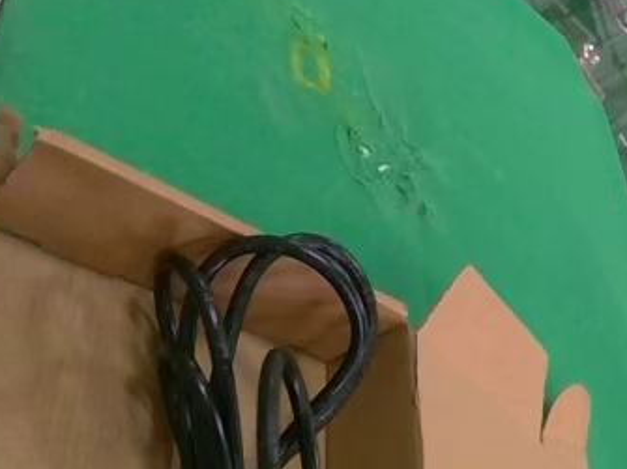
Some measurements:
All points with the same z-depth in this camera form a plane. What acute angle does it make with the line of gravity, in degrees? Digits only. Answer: 40
